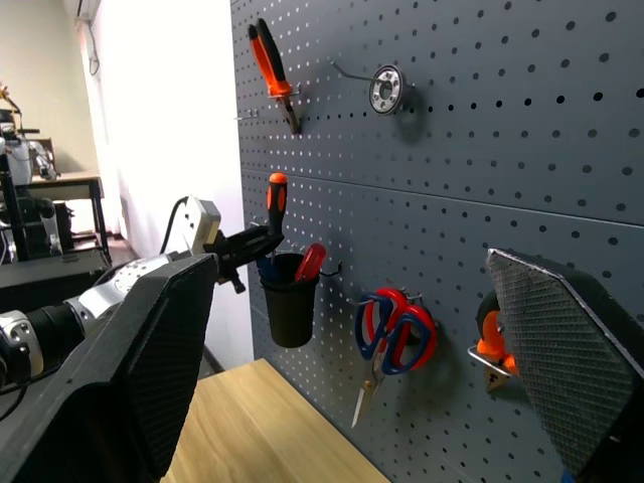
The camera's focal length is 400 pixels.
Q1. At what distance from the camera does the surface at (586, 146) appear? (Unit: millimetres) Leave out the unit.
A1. 278

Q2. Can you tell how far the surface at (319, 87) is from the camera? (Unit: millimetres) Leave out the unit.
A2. 528

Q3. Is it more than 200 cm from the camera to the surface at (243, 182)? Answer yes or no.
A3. no

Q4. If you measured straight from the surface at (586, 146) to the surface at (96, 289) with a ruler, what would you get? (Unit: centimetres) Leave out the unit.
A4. 49.5

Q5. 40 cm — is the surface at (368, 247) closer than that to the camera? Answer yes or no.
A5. no

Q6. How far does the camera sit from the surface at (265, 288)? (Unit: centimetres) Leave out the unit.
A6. 53.1

